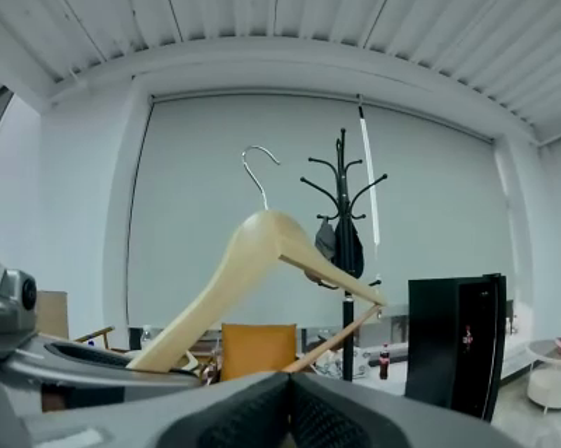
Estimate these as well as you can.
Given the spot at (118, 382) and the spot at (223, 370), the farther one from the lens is the spot at (223, 370).
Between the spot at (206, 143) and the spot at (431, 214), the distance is one hundred eighty-two centimetres.
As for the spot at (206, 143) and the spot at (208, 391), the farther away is the spot at (206, 143).
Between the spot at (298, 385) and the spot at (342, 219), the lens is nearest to the spot at (298, 385).
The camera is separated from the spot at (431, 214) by one hundred fifty centimetres.
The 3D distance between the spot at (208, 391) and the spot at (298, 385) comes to four centimetres.
